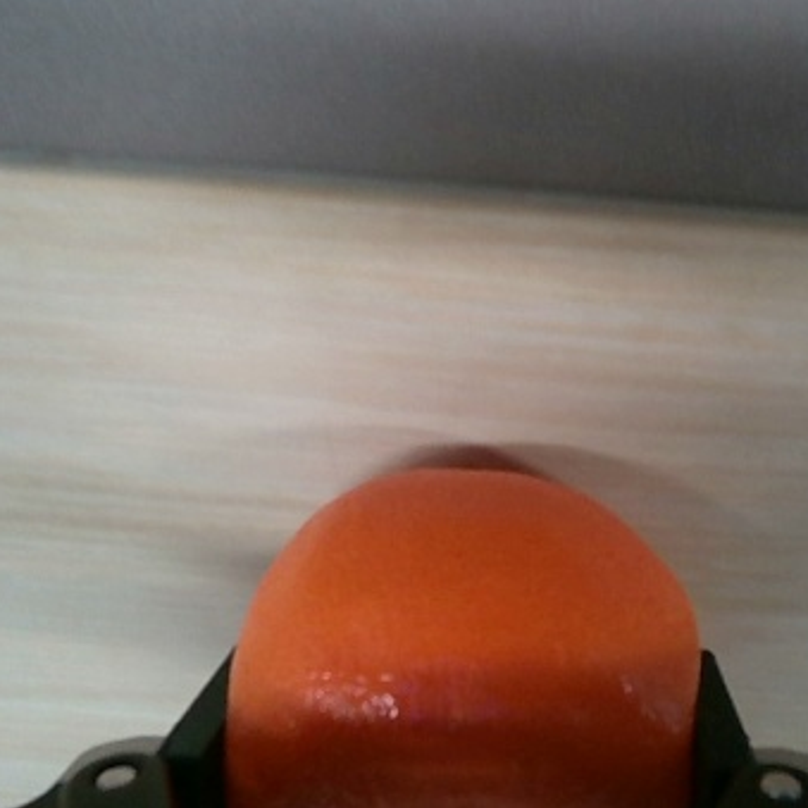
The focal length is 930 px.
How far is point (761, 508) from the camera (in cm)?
16.6
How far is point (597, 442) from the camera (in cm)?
16.2
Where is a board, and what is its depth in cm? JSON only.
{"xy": [65, 389], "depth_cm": 16.1}
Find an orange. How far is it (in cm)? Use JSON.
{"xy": [463, 687], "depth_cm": 11.8}
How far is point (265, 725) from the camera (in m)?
0.121
